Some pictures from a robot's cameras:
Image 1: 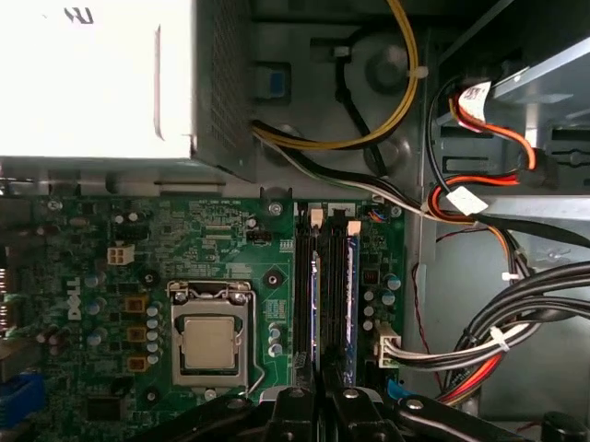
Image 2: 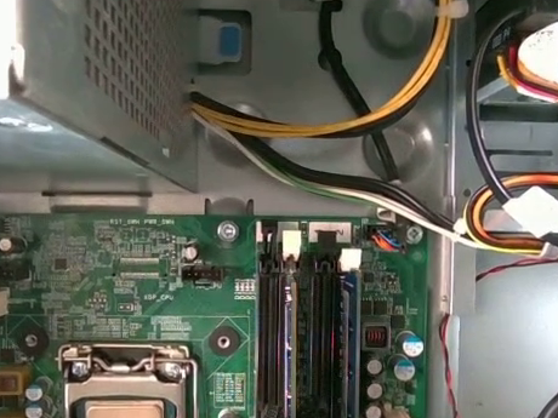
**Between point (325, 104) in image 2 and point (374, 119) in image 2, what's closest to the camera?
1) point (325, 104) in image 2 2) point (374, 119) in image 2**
2) point (374, 119) in image 2

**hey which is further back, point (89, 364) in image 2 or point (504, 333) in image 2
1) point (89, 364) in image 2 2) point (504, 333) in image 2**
2) point (504, 333) in image 2

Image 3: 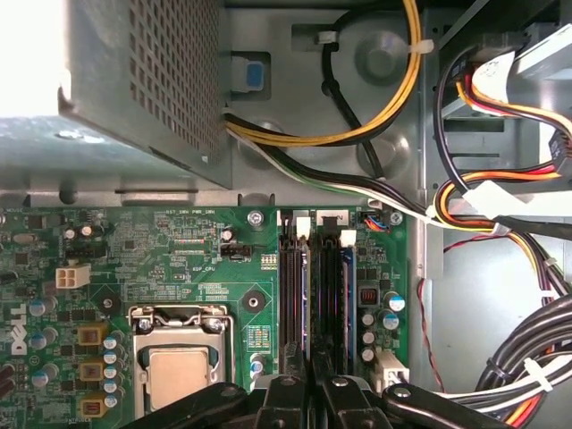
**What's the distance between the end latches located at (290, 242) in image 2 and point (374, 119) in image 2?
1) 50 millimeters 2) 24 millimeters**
1) 50 millimeters

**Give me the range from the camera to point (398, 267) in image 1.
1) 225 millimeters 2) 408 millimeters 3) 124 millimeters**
1) 225 millimeters

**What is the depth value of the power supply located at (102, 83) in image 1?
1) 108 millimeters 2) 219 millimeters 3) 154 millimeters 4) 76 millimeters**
4) 76 millimeters

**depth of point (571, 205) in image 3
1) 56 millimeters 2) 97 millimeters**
2) 97 millimeters

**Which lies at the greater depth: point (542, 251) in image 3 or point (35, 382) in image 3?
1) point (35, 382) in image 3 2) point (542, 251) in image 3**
1) point (35, 382) in image 3

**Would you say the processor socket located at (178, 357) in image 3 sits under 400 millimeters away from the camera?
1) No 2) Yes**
2) Yes

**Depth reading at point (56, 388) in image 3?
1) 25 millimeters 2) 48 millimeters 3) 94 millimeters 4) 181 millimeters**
4) 181 millimeters

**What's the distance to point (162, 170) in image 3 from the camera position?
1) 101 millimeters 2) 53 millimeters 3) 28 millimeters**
1) 101 millimeters

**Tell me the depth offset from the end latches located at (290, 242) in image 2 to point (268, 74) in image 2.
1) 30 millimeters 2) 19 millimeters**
1) 30 millimeters

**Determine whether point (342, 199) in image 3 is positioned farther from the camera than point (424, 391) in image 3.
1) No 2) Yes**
2) Yes

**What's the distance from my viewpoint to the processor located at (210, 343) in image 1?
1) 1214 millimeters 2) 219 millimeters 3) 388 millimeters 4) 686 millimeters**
2) 219 millimeters

